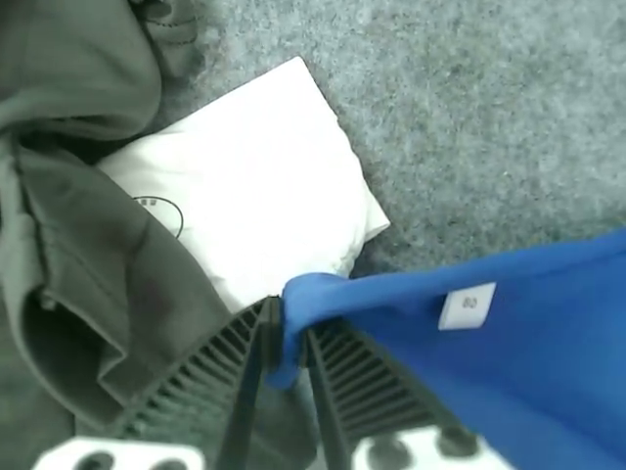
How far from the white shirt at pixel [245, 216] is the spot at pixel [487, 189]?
0.087 metres
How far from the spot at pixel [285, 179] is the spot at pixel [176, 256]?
0.042 metres
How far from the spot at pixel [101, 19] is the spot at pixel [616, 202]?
0.185 metres
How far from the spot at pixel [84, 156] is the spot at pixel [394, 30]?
0.117 metres
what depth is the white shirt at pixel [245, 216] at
0.144 metres
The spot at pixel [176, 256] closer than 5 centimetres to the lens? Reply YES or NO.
NO
